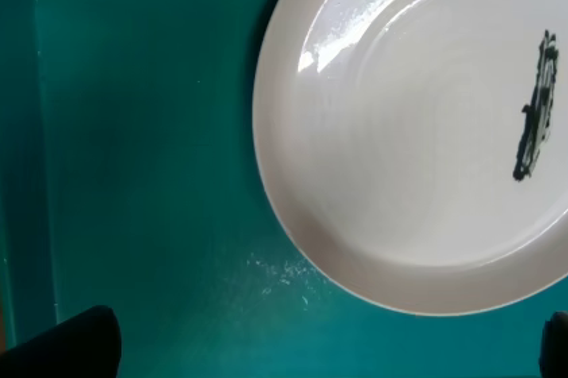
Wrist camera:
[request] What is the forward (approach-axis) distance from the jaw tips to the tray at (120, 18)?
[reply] Ignoring sideways offset, the tray at (120, 18) is ahead of the fingertips along the gripper's axis by 10.2 cm.
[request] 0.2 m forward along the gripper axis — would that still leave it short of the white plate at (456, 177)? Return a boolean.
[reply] False
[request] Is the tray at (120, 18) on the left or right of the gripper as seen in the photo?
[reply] In the photo, the tray at (120, 18) is found to the left of the gripper.
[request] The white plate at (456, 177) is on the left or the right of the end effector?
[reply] To reach the white plate at (456, 177), the hand has to go right.
